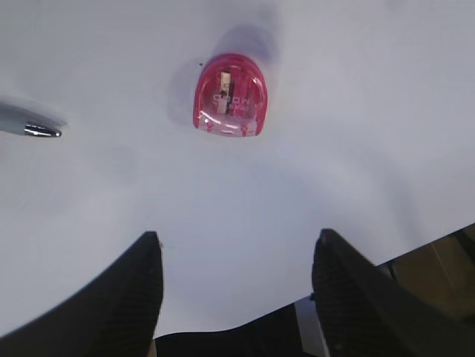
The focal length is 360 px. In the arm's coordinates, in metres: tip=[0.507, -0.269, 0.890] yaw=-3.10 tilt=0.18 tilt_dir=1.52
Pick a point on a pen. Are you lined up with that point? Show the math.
Pen: pixel (17, 122)
Spot straight below the gripper: (235, 125)
Offset right in the image ≈ -0.113 m
Offset up in the image ≈ -0.002 m
Image right, in the arm's axes = (cos(yaw), sin(yaw)) = (cos(-3.10), sin(-3.10)) = (-0.999, -0.042)
Image up, in the arm's axes = (-sin(yaw), cos(yaw)) = (0.042, -0.999)
Move = offset right × image right + offset up × image up = -0.113 × (-0.999, -0.042) + (-0.002) × (0.042, -0.999) = (0.113, 0.007) m
New position = tip + move = (0.507, -0.269) + (0.113, 0.007) = (0.620, -0.262) m
Length of the move = √(0.113² + 0.007²) = 0.113 m
Lined up (within 0.02 m)? 0.113 ≥ 0.02, so no
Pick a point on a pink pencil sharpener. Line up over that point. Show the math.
Pink pencil sharpener: pixel (231, 91)
Spot straight below the gripper: (235, 125)
Offset right in the image ≈ -0.001 m
Offset up in the image ≈ 0.018 m
Image right, in the arm's axes = (cos(yaw), sin(yaw)) = (cos(-3.10), sin(-3.10)) = (-0.999, -0.042)
Image up, in the arm's axes = (-sin(yaw), cos(yaw)) = (0.042, -0.999)
Move = offset right × image right + offset up × image up = -0.001 × (-0.999, -0.042) + 0.018 × (0.042, -0.999) = (0.002, -0.018) m
New position = tip + move = (0.507, -0.269) + (0.002, -0.018) = (0.509, -0.287) m
Length of the move = √(0.002² + (-0.018)²) = 0.018 m
Lined up before moving (within 0.02 m)? 0.018 < 0.02, so yes
